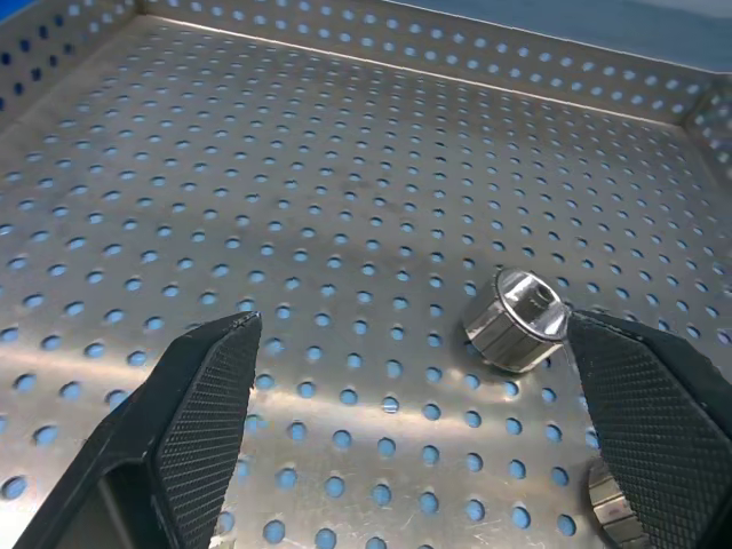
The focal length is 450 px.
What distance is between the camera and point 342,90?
321 mm

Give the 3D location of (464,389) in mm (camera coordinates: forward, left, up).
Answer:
(191, -45, -49)

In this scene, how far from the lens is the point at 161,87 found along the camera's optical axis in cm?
29.1

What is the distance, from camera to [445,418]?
0.18 meters

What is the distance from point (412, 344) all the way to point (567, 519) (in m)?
0.09

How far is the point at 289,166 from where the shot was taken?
10.36 inches

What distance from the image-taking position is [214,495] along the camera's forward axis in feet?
0.24

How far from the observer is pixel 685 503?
0.216ft

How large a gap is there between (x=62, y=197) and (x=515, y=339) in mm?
223

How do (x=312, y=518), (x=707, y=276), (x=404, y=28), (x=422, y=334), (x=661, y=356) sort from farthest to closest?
(x=404, y=28) → (x=707, y=276) → (x=422, y=334) → (x=312, y=518) → (x=661, y=356)

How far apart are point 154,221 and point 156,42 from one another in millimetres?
178

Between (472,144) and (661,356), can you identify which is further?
(472,144)

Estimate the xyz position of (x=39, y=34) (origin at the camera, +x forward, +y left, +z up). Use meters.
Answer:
(0.259, 0.184, 0.138)

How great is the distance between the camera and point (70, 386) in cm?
16.5

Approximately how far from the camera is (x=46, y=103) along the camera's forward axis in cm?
26.3

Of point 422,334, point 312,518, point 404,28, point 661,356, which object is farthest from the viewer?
point 404,28

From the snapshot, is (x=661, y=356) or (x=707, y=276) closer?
(x=661, y=356)

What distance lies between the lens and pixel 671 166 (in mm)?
335

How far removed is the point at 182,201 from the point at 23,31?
0.449ft

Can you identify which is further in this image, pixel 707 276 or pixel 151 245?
pixel 707 276

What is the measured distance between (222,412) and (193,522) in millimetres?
17

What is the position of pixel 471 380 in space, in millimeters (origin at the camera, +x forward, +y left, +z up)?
(195, -49, -46)

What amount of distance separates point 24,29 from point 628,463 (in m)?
0.34
